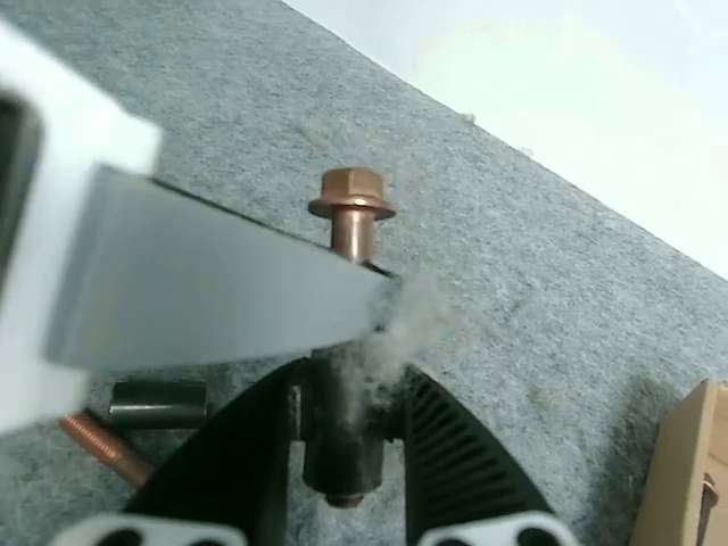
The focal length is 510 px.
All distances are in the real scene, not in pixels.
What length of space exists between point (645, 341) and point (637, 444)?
8.4 cm

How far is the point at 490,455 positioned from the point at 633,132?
39.3 cm

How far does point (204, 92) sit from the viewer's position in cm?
38.6

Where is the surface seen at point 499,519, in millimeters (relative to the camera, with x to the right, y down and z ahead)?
(18, 37, 78)

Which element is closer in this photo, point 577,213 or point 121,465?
point 121,465

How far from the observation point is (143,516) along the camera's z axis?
0.237 ft

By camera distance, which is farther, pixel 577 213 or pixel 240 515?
pixel 577 213

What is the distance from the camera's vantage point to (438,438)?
0.10 meters

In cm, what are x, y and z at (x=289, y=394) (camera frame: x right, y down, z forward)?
(-1.9, 2.6, 11.0)

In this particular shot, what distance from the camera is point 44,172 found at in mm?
48

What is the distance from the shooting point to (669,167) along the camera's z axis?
0.40 meters

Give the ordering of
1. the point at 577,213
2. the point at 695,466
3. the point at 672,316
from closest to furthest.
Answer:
the point at 695,466
the point at 672,316
the point at 577,213

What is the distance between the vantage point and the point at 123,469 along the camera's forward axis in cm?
17.8

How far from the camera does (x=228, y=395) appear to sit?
0.22m

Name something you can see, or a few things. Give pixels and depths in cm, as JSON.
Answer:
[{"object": "sleeve", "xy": [339, 437], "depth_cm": 11.3}]

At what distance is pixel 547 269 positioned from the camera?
348 millimetres

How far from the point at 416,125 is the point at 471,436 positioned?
383 mm

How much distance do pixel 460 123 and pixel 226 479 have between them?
43.9 centimetres
